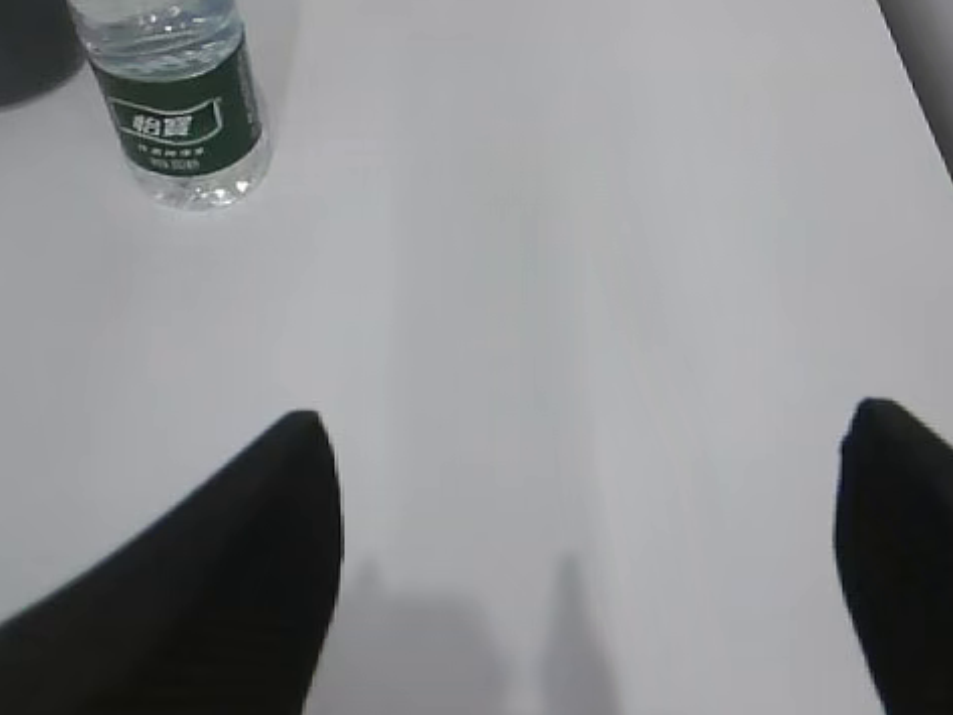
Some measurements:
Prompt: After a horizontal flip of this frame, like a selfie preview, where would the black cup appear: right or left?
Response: right

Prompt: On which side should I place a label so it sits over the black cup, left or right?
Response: left

